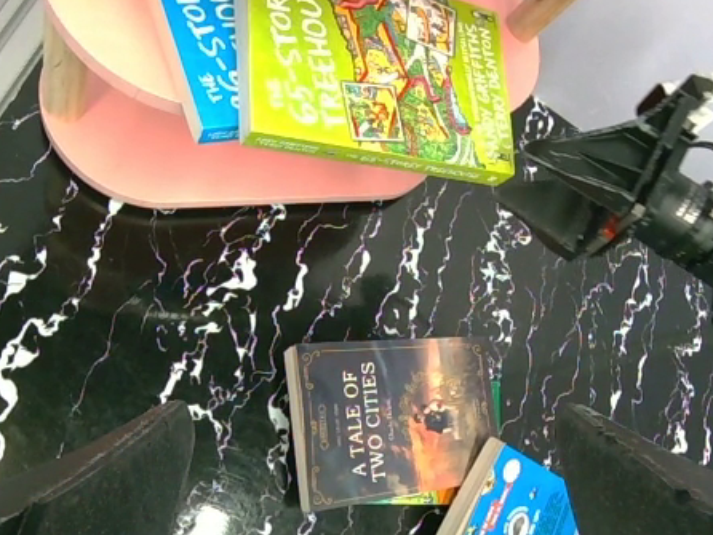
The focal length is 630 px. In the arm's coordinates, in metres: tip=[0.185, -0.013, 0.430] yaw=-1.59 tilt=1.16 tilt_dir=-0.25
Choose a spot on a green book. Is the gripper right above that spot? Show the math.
Green book: pixel (370, 67)
Where the gripper would land: (149, 465)
Offset right in the image: about 0.082 m
Offset up in the image: about 0.251 m
Image right, in the arm's axes = (cos(yaw), sin(yaw)) = (cos(-1.59), sin(-1.59)) = (-0.019, -1.000)
Image up, in the arm's axes = (-sin(yaw), cos(yaw)) = (1.000, -0.019)
Move = offset right * image right + offset up * image up = 0.082 * (-0.019, -1.000) + 0.251 * (1.000, -0.019) = (0.249, -0.087) m
Target = tip + move = (0.185, -0.013) + (0.249, -0.087) = (0.434, -0.100) m
Length of the move = sqrt(0.249^2 + (-0.087)^2) = 0.264 m
Lined up (within 0.02 m)? 0.264 >= 0.02, so no
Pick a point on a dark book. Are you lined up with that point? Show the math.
Dark book: pixel (394, 417)
Where the gripper would land: (149, 465)
Offset right in the image: about 0.206 m
Offset up in the image: about 0.049 m
Image right, in the arm's axes = (cos(yaw), sin(yaw)) = (cos(-1.59), sin(-1.59)) = (-0.019, -1.000)
Image up, in the arm's axes = (-sin(yaw), cos(yaw)) = (1.000, -0.019)
Move = offset right * image right + offset up * image up = 0.206 * (-0.019, -1.000) + 0.049 * (1.000, -0.019) = (0.045, -0.207) m
Target = tip + move = (0.185, -0.013) + (0.045, -0.207) = (0.230, -0.220) m
Length of the move = sqrt(0.045^2 + (-0.207)^2) = 0.212 m
Lined up (within 0.02 m)? 0.212 >= 0.02, so no
